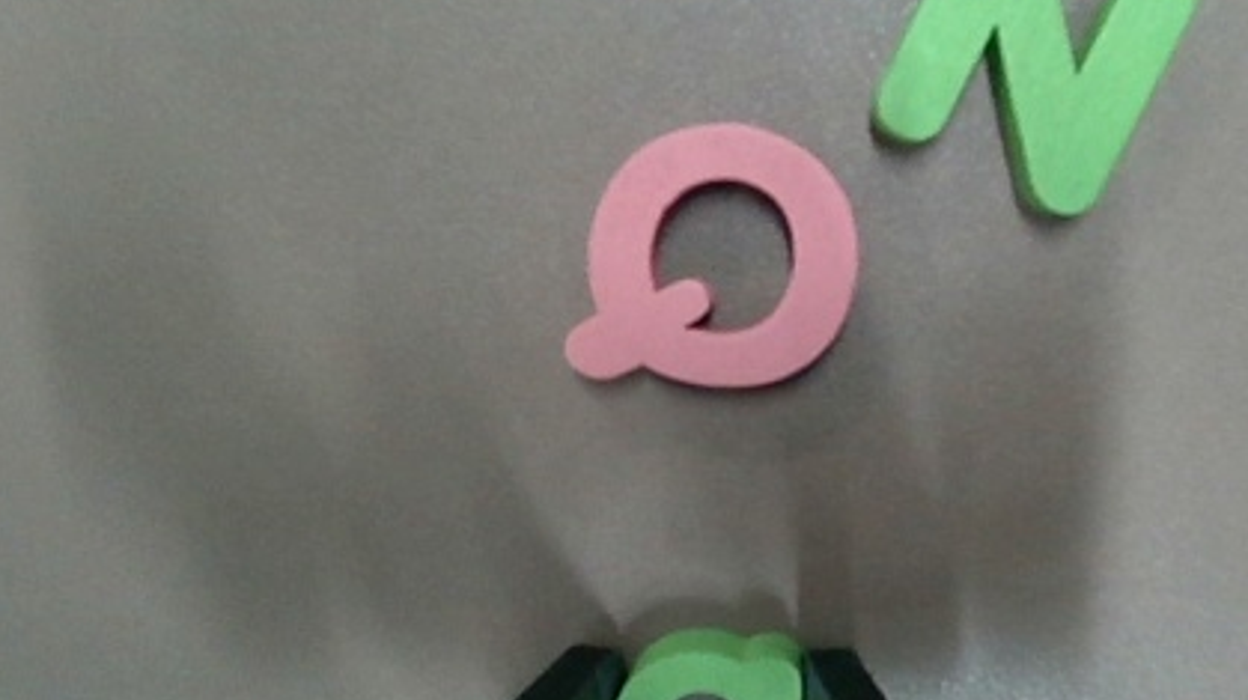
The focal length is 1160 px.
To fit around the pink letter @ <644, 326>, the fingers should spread 3 cm.
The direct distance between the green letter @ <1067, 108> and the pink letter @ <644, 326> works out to 6 cm.
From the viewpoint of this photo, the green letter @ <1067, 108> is 14 cm away.
